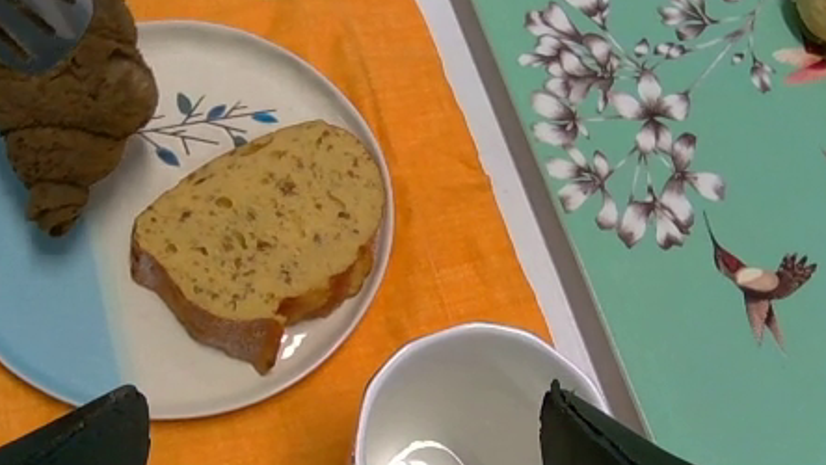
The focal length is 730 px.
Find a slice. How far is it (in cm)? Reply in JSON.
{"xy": [259, 240], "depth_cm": 32.2}
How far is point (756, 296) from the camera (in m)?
0.38
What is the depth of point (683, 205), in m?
0.39
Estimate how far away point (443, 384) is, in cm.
27.0
